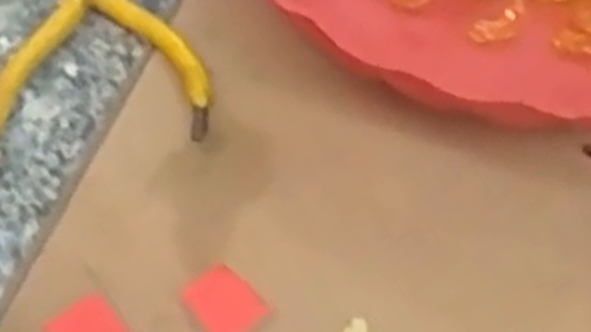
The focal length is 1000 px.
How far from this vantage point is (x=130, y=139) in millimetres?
333

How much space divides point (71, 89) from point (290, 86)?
0.254 ft

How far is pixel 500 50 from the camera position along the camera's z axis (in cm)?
35.0

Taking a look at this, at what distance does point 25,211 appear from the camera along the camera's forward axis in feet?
1.085

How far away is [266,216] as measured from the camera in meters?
0.321

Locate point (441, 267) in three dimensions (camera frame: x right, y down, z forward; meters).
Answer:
(0.046, 0.032, 0.318)

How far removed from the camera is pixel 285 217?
0.321 meters

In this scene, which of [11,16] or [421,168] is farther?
[11,16]

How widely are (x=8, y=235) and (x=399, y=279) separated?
0.127 meters

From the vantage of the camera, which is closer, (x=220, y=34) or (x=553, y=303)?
(x=553, y=303)

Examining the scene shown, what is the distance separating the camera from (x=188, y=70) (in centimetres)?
33.6

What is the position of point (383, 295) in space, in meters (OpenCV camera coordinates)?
(0.027, 0.040, 0.312)

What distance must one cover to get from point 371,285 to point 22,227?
11.5 centimetres

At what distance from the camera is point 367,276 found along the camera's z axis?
314mm

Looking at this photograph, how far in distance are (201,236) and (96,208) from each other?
0.116 feet

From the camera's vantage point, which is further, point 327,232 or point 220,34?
point 220,34

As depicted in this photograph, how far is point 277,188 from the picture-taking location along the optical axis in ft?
1.071

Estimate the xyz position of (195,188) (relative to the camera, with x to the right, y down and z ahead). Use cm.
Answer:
(-3.2, 0.7, 32.5)

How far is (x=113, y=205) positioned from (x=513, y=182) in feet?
0.431

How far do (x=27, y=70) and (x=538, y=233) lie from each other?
0.602 ft

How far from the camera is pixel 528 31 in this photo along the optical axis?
0.353 metres
